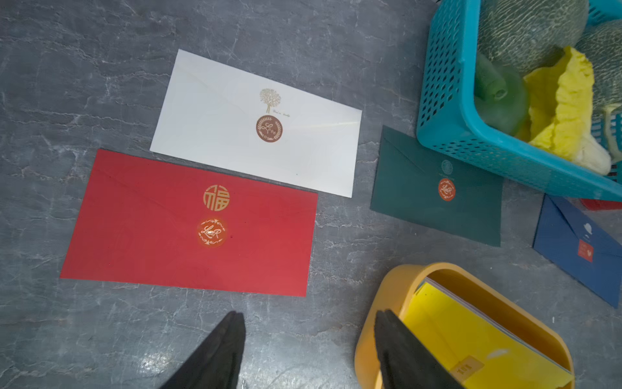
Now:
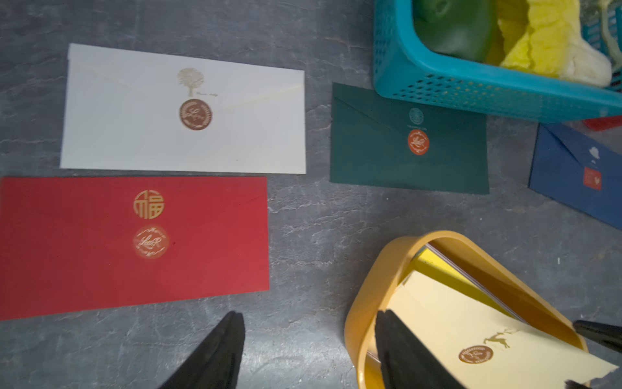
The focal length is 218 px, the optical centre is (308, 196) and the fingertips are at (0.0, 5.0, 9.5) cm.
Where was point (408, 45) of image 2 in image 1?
[468, 114]
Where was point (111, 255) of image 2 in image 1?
[175, 237]
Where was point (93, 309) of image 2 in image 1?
[149, 284]
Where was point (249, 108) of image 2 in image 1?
[313, 132]
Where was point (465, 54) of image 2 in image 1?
[502, 128]
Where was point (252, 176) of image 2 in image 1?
[306, 190]
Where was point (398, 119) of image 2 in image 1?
[432, 167]
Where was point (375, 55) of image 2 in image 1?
[421, 111]
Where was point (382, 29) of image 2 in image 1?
[434, 93]
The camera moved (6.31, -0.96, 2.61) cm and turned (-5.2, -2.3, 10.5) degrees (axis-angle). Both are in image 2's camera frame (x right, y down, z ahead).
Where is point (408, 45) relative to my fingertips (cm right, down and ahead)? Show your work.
In image 1: (468, 114)
Lens distortion: small
Without the rotation = (468, 114) rotated by (5.2, 2.3, -10.5) degrees = (469, 56)
Parallax in x = 469 - 408 = 61 px
Pixels from centre = 469 - 308 = 161 px
Depth = (focal length * move right - pixels from centre * move ahead) / parallax = (218 * 6.31 - 161 * 2.61) / 61 = (1375.58 - 420.21) / 61 = 955.37 / 61 = 15.7 cm
Right of the camera ~ 7.2 cm
Down from the camera ~ -10.2 cm
From the fingertips = (right, down, depth) - fingertips = (7.2, -10.2, 15.7) - (0.0, 5.0, 9.5) = (7.2, -15.2, 6.2) cm
Would closing now pinch that exact spot? no
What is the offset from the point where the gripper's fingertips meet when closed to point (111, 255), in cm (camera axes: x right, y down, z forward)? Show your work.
In image 1: (175, 237)
Lens distortion: small
Without the rotation = (175, 237) rotated by (5.2, 2.3, -10.5) degrees = (196, 238)
Parallax in x = 196 - 111 = 85 px
Pixels from centre = 196 - 308 = -112 px
Depth = (focal length * move right - pixels from centre * move ahead) / parallax = (218 * 6.31 - (-112) * 2.61) / 85 = (1375.58 - (-292.32)) / 85 = 1667.9 / 85 = 19.6 cm
Right of the camera ~ -17.7 cm
Down from the camera ~ 5.0 cm
From the fingertips = (right, down, depth) - fingertips = (-17.7, 5.0, 19.6) - (0.0, 5.0, 9.5) = (-17.7, 0.0, 10.1) cm
Would closing now pinch that exact spot? no
